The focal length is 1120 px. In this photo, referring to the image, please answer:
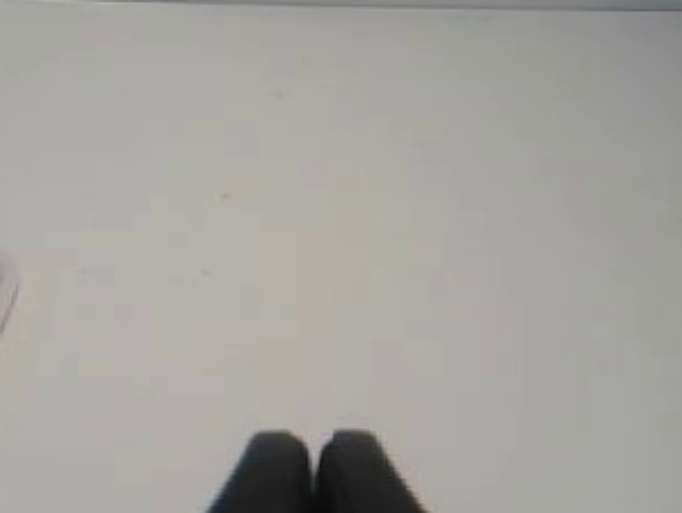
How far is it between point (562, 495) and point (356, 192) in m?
0.198

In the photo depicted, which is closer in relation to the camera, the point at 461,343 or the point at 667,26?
the point at 461,343

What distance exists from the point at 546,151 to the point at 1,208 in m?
0.261

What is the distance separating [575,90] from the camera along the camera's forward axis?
61.5 centimetres

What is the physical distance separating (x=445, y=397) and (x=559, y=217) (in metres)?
0.139

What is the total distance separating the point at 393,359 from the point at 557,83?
0.266m

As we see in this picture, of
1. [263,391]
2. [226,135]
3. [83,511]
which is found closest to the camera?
[83,511]

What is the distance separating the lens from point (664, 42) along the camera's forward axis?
2.222 ft

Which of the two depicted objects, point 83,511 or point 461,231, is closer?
point 83,511

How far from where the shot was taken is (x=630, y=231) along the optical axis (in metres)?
0.496

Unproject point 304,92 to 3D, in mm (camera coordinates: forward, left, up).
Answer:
(603, 20, 88)

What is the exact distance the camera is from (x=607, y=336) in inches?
16.97

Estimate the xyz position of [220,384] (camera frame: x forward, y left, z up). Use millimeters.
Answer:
(399, 43, -46)

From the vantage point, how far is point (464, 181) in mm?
527

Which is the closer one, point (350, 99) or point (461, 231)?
point (461, 231)

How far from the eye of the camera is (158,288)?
1.465 ft

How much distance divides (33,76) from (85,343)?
9.58 inches

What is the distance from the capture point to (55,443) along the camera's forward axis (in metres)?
0.370

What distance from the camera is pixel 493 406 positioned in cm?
39.5

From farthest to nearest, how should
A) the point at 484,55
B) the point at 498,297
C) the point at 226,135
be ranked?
1. the point at 484,55
2. the point at 226,135
3. the point at 498,297

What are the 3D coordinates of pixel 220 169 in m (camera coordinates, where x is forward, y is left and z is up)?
(0.529, 0.057, 0.041)

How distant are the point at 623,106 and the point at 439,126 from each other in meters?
0.104

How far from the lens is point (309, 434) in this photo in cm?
37.9
